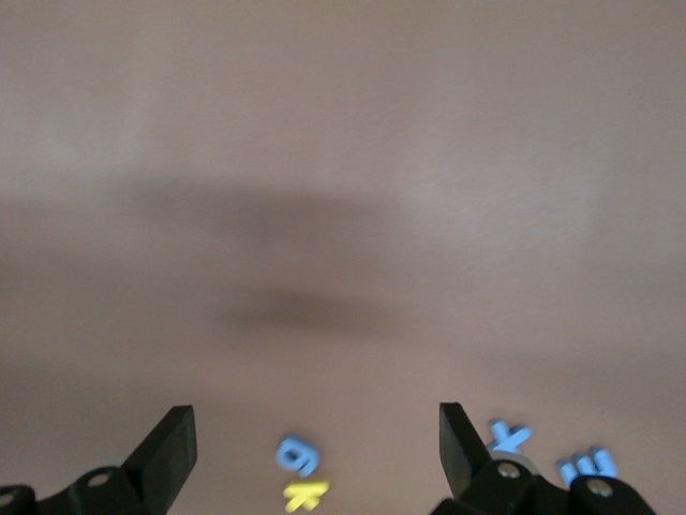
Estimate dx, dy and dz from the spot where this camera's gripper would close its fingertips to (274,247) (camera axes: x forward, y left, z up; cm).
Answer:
(16.3, 4.5, 6.9)

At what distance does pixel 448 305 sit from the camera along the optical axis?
1.057 ft

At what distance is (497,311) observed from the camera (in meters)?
0.32

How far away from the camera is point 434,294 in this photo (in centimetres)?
32.2

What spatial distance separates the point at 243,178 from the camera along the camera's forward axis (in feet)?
1.05

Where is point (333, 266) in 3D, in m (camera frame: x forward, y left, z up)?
(0.325, 0.009, -0.006)

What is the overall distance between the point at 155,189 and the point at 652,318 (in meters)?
0.40

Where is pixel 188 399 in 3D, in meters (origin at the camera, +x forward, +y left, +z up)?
(0.353, 0.135, -0.120)

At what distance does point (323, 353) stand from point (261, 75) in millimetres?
220

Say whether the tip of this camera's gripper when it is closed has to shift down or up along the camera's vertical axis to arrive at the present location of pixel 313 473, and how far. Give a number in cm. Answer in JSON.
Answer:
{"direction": "down", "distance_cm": 12.3}

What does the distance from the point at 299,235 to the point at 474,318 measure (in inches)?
5.91

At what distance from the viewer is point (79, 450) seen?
371 millimetres

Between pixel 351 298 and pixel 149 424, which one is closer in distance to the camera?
pixel 351 298

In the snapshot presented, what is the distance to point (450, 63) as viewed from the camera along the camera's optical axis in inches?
11.65

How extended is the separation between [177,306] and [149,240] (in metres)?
0.06

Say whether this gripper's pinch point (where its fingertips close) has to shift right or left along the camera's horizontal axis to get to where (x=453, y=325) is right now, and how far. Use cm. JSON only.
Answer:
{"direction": "right", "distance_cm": 9.6}

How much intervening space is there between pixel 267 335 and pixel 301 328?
2.9 cm

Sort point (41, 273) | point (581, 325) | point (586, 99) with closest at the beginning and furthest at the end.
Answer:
point (586, 99) → point (581, 325) → point (41, 273)

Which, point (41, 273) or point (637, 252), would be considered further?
point (41, 273)

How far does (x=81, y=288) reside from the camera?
13.67 inches

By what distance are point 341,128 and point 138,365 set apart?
10.23 inches

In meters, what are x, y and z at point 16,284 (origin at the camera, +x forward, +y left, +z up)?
(0.353, 0.282, -0.022)

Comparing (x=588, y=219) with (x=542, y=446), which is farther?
(x=542, y=446)

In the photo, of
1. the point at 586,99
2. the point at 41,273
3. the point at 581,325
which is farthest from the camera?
the point at 41,273

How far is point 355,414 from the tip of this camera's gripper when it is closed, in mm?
192

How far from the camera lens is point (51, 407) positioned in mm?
367

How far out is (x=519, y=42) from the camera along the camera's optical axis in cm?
29.0
